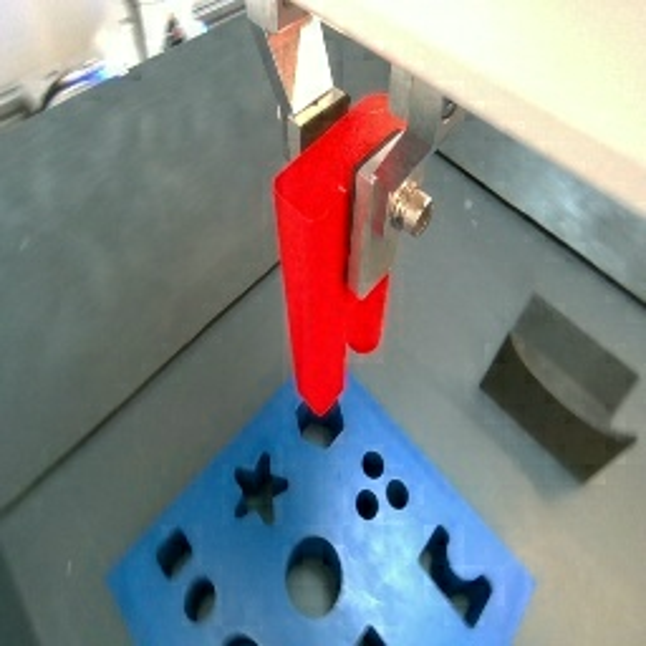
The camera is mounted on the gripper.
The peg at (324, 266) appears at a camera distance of 13.2 cm.
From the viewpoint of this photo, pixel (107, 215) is 37.8 cm away.
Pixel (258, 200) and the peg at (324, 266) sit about 35.9 cm from each other.
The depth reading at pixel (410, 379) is 43.1 cm.
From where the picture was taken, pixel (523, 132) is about 6.9 cm away.
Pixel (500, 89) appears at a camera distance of 6.7 cm.
